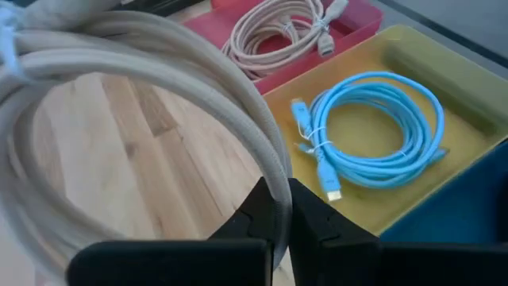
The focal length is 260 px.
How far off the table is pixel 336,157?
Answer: 4.6 cm
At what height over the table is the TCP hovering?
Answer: 19.0 cm
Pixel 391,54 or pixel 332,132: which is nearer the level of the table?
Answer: pixel 332,132
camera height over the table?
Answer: 29.3 cm
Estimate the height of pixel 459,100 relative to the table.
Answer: 2.2 cm
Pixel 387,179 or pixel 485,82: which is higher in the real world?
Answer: pixel 485,82
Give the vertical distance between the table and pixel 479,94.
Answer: 4.2 cm
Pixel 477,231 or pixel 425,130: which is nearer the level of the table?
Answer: pixel 477,231
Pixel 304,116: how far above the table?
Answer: 4.3 cm
